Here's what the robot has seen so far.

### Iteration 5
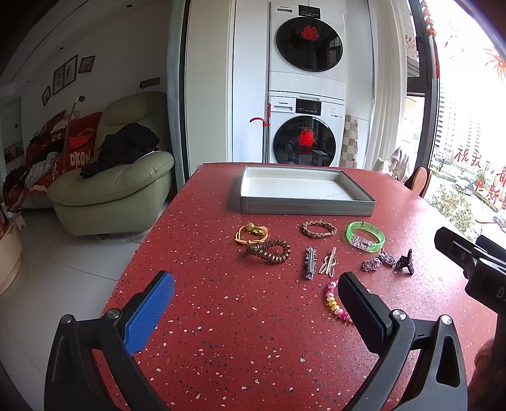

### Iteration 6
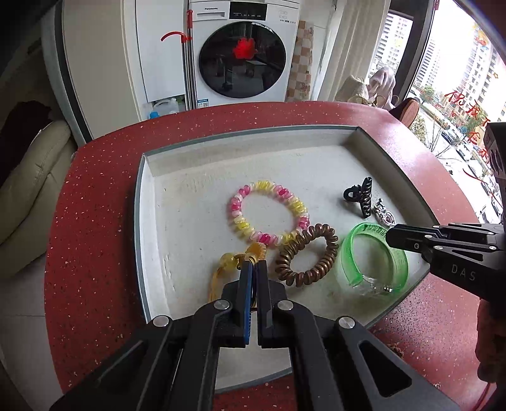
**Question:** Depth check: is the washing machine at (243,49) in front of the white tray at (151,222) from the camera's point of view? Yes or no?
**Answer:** no

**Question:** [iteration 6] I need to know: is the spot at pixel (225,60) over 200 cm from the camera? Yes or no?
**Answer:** no

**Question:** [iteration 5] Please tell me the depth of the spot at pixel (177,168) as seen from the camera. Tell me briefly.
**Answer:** Maybe 121.5 cm.

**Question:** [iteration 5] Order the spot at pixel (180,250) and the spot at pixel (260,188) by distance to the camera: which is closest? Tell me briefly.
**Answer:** The spot at pixel (180,250) is nearer the lens.

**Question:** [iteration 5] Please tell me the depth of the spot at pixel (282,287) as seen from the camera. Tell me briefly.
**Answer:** Looks like 22.9 cm.

